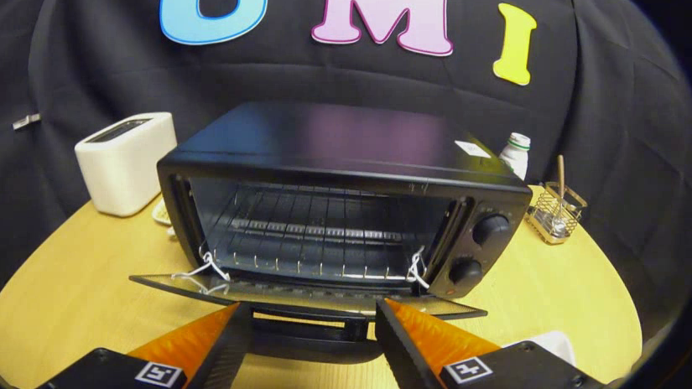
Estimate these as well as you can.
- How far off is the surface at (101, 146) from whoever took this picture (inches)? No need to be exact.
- approximately 12 inches
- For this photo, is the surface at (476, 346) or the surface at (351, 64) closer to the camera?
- the surface at (476, 346)
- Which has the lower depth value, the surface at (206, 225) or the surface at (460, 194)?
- the surface at (460, 194)
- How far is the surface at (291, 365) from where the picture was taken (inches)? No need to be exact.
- approximately 8 inches
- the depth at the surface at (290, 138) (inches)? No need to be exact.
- approximately 10 inches
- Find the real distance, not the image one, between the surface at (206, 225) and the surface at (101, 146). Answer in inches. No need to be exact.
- approximately 10 inches
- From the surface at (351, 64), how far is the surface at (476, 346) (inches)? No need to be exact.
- approximately 27 inches
